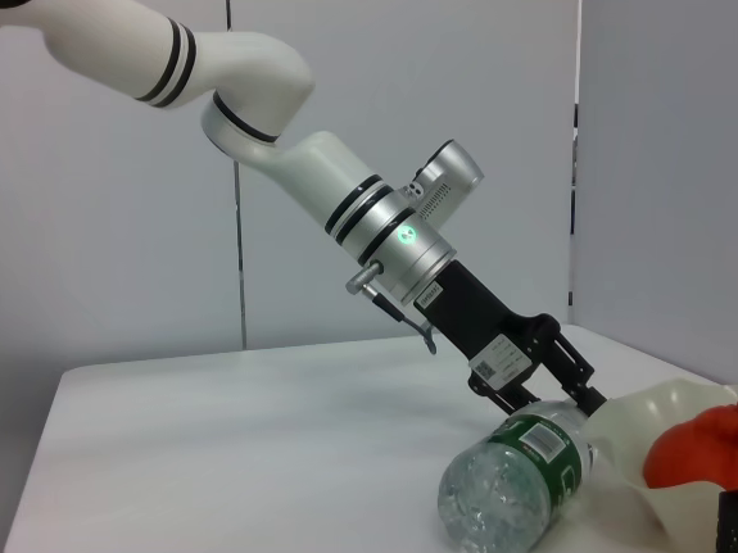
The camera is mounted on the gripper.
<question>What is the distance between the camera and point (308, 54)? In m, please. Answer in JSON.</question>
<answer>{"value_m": 0.854}</answer>
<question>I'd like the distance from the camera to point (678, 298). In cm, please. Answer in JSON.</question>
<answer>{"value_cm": 78.4}</answer>
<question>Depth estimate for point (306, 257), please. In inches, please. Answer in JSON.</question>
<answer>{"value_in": 35.3}</answer>
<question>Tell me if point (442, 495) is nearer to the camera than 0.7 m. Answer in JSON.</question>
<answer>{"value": true}</answer>
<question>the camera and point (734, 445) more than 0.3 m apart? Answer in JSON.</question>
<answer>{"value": true}</answer>
